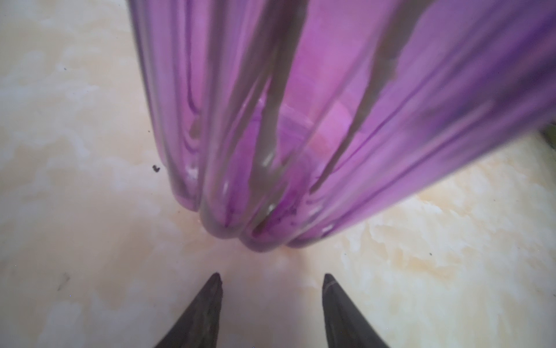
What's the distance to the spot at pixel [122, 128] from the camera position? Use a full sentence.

The camera is separated from the spot at pixel [122, 128] by 11.1 cm.

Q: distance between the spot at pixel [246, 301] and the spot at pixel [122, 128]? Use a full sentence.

The spot at pixel [122, 128] lies at a distance from the spot at pixel [246, 301] of about 11.2 cm.

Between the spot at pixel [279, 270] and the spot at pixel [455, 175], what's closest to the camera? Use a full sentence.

Between the spot at pixel [279, 270] and the spot at pixel [455, 175], the one more in the foreground is the spot at pixel [279, 270].

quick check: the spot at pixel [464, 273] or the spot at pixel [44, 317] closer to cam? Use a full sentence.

Between the spot at pixel [464, 273] and the spot at pixel [44, 317], the one more in the foreground is the spot at pixel [44, 317].

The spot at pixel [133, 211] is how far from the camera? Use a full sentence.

In this image, the depth of the spot at pixel [133, 211] is roughly 9.9 cm.

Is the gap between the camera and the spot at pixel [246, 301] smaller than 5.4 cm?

nope

